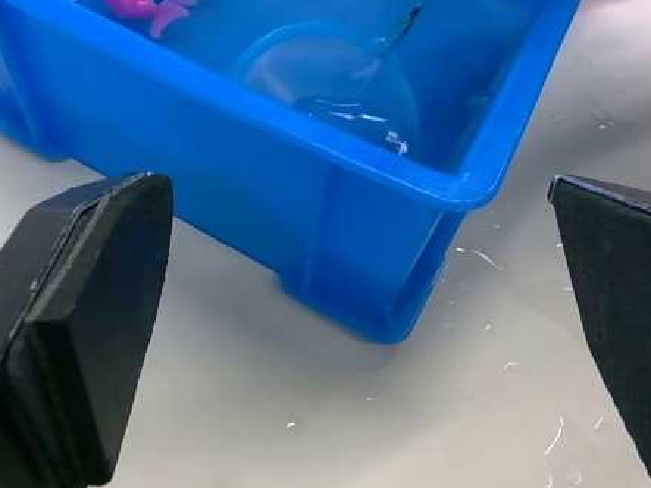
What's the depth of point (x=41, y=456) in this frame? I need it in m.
0.063m.
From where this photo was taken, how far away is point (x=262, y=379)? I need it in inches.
7.2in.
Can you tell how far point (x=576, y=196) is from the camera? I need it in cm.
9.2cm.
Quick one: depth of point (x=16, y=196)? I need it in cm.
21.1cm.
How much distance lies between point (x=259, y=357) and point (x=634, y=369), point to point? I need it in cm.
12.9cm.
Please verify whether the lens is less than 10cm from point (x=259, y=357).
No.
